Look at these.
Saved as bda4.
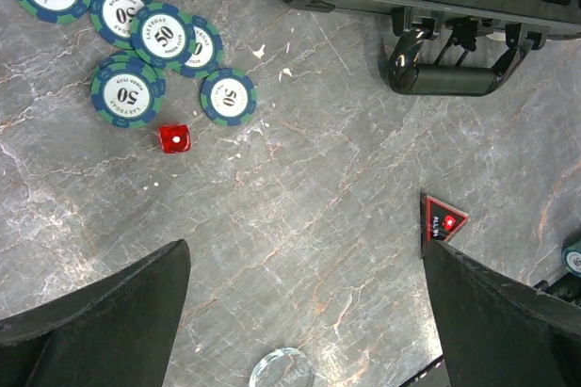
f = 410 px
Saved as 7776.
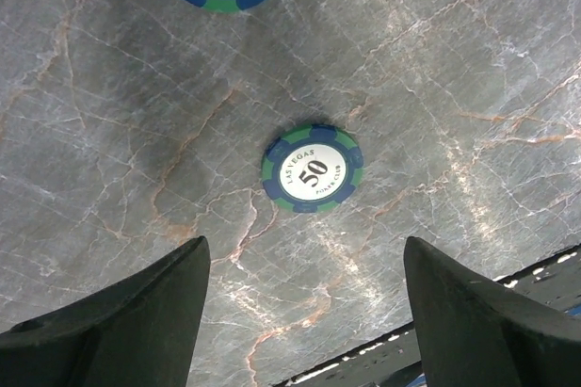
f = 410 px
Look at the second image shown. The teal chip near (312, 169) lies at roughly 158 mm from the camera.
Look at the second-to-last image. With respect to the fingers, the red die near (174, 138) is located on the left.
